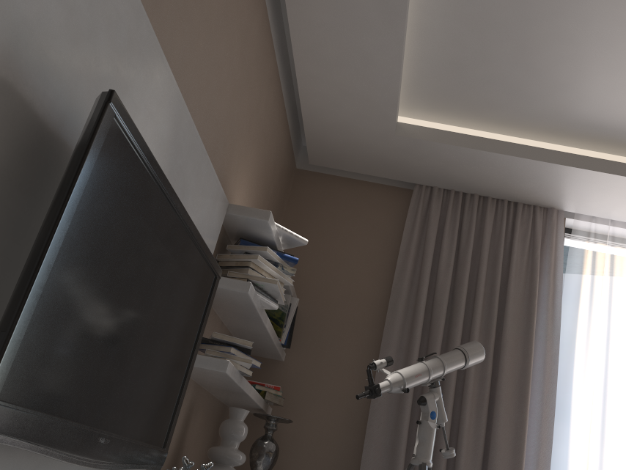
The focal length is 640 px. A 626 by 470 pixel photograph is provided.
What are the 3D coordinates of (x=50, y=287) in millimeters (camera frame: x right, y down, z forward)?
(-492, 100, 1290)

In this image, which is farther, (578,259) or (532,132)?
(578,259)

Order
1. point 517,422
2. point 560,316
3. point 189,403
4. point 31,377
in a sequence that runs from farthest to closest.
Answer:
point 560,316
point 517,422
point 189,403
point 31,377

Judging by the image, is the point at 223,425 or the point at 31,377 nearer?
the point at 31,377

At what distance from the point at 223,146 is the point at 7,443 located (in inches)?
66.4

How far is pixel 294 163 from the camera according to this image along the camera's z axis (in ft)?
14.0

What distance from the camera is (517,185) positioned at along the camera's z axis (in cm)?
390

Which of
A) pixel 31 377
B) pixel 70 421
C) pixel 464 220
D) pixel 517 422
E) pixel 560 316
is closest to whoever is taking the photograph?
pixel 31 377

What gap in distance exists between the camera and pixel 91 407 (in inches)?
61.4

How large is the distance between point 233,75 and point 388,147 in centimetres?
139

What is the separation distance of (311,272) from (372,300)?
16.9 inches

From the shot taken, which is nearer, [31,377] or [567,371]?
[31,377]

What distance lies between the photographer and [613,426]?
138 inches

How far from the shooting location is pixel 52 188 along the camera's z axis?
1493 mm

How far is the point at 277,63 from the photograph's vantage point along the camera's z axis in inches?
133

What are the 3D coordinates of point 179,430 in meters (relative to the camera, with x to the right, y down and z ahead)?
(-0.57, 0.85, 2.90)

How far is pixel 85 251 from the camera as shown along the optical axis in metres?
1.39

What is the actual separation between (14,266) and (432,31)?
7.66 feet

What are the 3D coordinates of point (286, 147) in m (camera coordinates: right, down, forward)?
(-0.15, -0.53, 3.97)

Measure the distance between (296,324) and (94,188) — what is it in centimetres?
269

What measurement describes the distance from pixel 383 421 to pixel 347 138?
65.4 inches

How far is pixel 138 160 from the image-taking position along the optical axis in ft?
5.10

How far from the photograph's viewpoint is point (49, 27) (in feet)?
4.51
